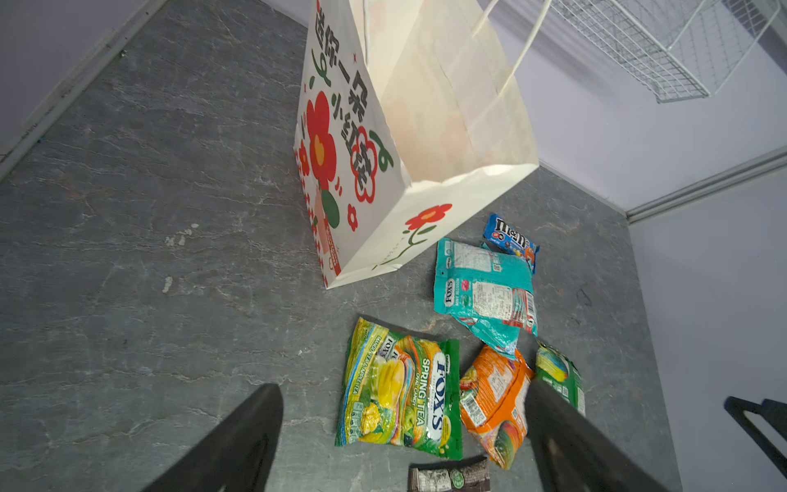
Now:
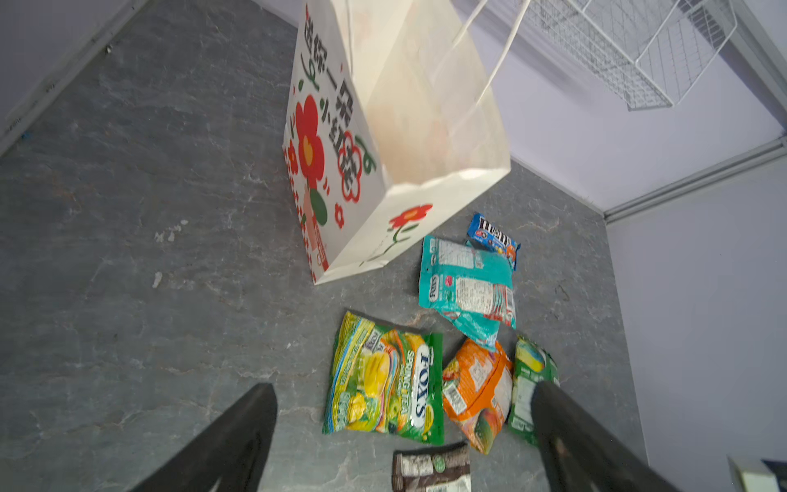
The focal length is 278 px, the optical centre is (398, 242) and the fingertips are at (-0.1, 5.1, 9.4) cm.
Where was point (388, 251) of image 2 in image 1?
[403, 254]
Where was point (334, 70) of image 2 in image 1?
[346, 62]
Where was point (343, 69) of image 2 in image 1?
[356, 59]
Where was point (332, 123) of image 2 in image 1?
[344, 119]
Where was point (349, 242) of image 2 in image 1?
[363, 245]
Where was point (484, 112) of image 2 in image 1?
[506, 105]
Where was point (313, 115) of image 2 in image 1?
[325, 112]
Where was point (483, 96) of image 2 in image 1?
[506, 88]
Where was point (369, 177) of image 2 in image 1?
[385, 175]
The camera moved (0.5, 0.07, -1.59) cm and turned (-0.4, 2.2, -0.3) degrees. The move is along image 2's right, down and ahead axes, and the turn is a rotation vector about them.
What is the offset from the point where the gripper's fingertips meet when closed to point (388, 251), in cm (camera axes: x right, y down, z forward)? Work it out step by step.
Same point in image 1: (403, 254)
Lens distortion: small
Without the rotation = (403, 254) rotated by (0.4, -2.2, 0.3) degrees = (392, 252)
Parallax in x = 392 - 388 = 4 px, too small to triangulate
Estimated depth ~ 33.7 cm
Right of the camera = (x - centre x) * depth / focal length = (388 - 398) * 33.7 / 278 = -1.2 cm
Down from the camera = (y - centre y) * depth / focal length = (251 - 242) * 33.7 / 278 = 1.1 cm
From the fingertips = (right, down, depth) - fingertips = (-1.2, 1.1, 33.7) - (-0.1, 5.1, 9.4) = (-1.1, -4.0, 24.3) cm
Is that point where the fingertips would close? no
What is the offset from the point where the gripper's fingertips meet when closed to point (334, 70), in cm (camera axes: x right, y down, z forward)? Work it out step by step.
Same point in image 1: (346, 62)
Lens distortion: small
Without the rotation = (346, 62) rotated by (0.4, -2.2, 0.3) degrees = (336, 57)
Parallax in y = 57 - 70 = -13 px
Pixels from centre = 57 - 242 = -185 px
Depth = (focal length * move down - pixels from centre * move ahead) / parallax = (278 * 0.07 - (-185) * (-1.59)) / (-13) = (19.46 - 294.15) / (-13) = -274.69 / (-13) = 21.1 cm
Right of the camera ~ -4.9 cm
Down from the camera ~ -12.2 cm
From the fingertips = (right, down, depth) - fingertips = (-4.9, -12.2, 21.1) - (-0.1, 5.1, 9.4) = (-4.8, -17.3, 11.7) cm
Is that point where the fingertips would close? no
